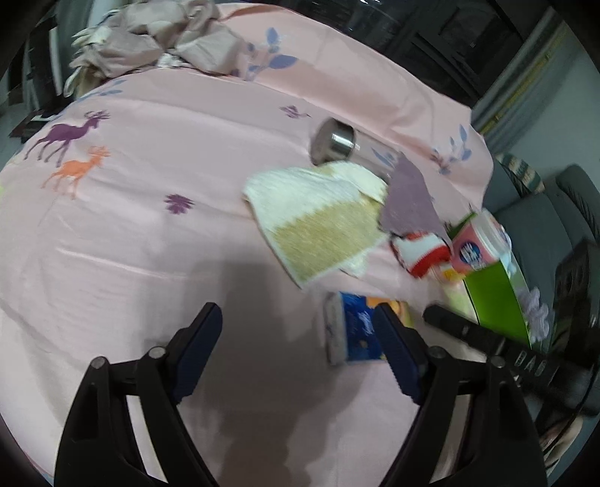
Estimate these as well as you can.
If you measured straight from point (x=246, y=273) to point (x=414, y=117) with a ruler, what would you get? Report lengths in centimeters. Answer: 59.4
Measure the straight-line distance from point (x=348, y=306) to point (x=307, y=262). Report lengths in centimeters. Answer: 4.7
Check if point (x=348, y=306) is closer to camera than point (x=414, y=117). Answer: yes
At what distance from the camera does point (x=195, y=339) appear? Report lengths in centimeters. Answer: 7.7
